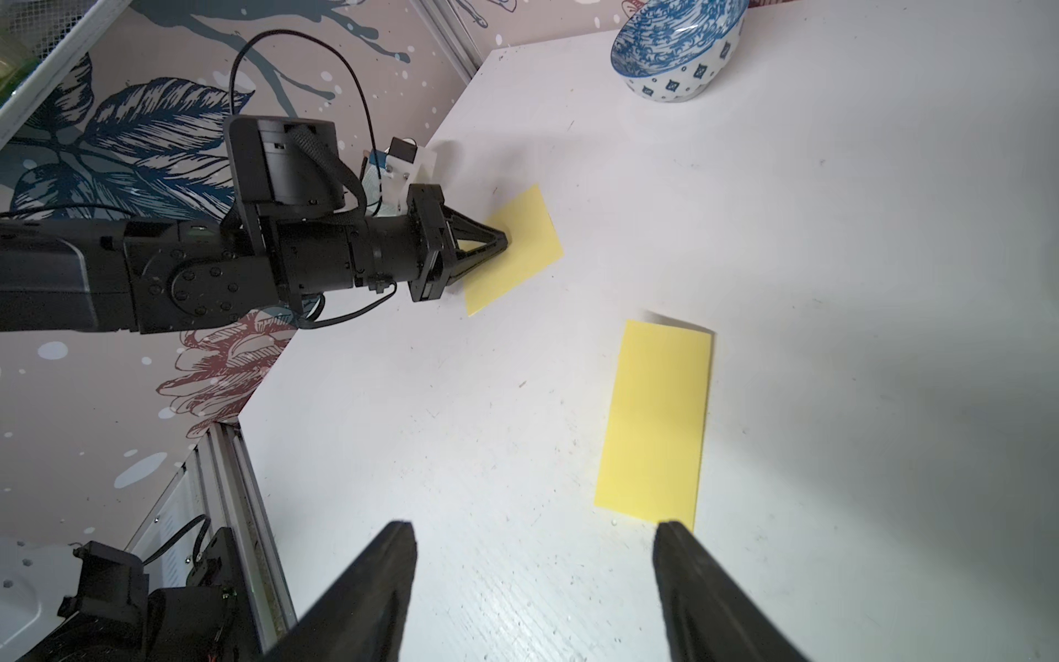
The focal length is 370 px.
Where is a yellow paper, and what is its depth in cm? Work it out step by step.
Location: (652, 447)
Edges: (609, 417), (703, 431)
Apparent span = √((703 − 609)² + (431 − 417)²) = 95 px
True span ≈ 5.9 cm
Distance = focal length × true span ÷ apparent span = 370 × 5.9 ÷ 95 = 23.0 cm
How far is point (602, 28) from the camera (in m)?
0.51
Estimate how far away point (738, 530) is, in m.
0.21
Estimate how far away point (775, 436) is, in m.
0.22
